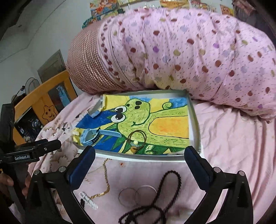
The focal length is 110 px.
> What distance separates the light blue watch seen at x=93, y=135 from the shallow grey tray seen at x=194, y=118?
About 0.289 m.
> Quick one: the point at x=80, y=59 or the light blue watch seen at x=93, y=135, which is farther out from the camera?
The point at x=80, y=59.
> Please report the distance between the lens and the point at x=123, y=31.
About 0.260 m.
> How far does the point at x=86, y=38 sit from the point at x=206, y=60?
About 0.454 m.
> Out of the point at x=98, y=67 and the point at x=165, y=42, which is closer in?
The point at x=165, y=42.
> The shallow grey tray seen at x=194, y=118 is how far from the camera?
About 0.258 m.
